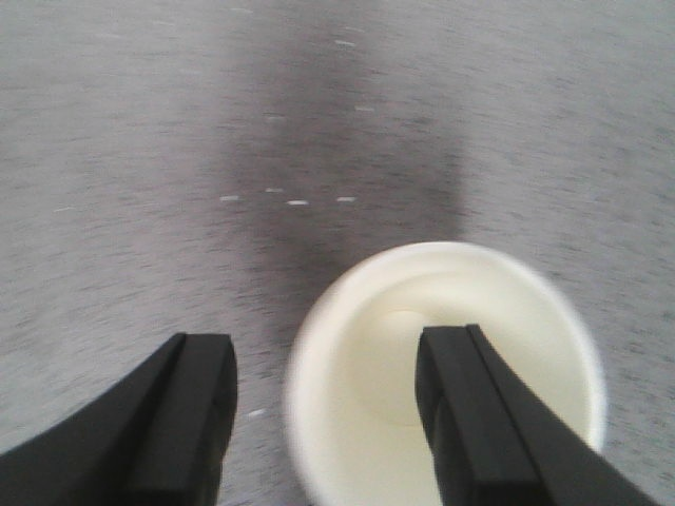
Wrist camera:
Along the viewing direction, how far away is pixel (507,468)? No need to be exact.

Maybe 7 cm.

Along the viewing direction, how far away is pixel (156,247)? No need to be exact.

Maybe 30 cm.

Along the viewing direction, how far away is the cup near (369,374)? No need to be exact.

Maybe 26 cm.

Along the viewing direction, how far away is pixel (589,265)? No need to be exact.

Maybe 28 cm.

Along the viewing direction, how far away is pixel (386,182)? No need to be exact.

Maybe 30 cm.

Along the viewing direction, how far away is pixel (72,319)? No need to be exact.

Maybe 29 cm.

